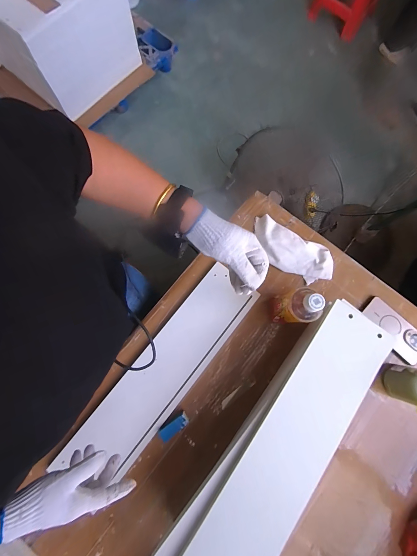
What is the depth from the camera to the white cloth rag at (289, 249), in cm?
63.6
